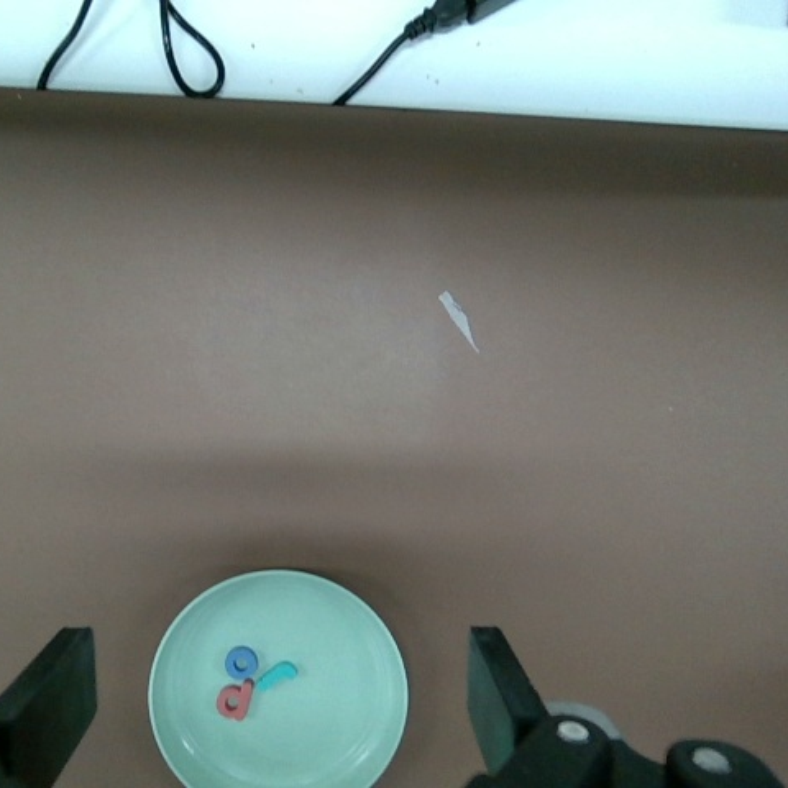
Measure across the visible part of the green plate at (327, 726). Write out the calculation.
Real size ~ 19.4 cm
Edges: (151, 678), (406, 678)
Size in the image = 406 - 151 = 255 px
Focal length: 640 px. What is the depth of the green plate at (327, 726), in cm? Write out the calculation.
Depth = focal length * real size / size in the image = 640 * 19.4 / 255 = 48.7 cm
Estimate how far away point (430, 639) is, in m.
0.509
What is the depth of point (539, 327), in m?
0.505
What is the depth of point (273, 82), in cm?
50.2
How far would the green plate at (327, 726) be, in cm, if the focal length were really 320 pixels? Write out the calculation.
Depth = focal length * real size / size in the image = 320 * 19.4 / 255 = 24.3 cm
